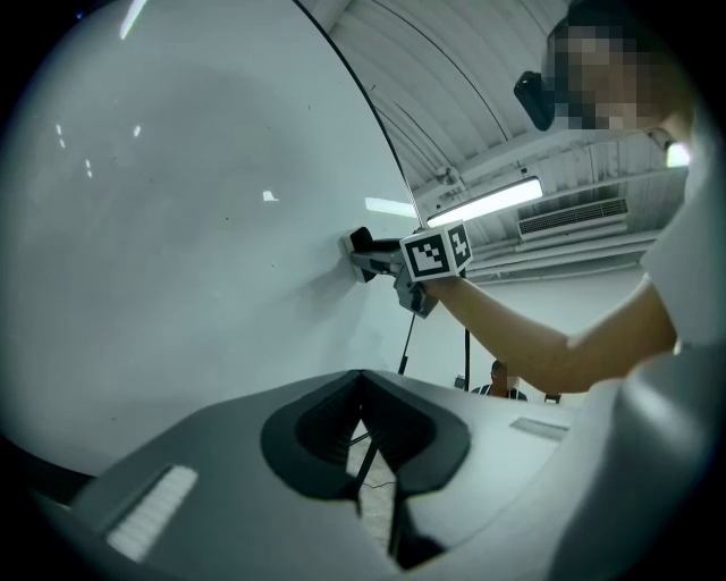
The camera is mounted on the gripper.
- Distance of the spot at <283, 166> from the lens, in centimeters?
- 19.4 cm
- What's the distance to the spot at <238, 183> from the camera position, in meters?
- 0.152 m
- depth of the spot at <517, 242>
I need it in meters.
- 1.608 m
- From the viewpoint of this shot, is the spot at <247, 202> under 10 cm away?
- no
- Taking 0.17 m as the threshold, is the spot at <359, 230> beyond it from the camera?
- yes
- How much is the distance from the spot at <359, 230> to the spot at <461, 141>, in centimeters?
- 161.3 cm
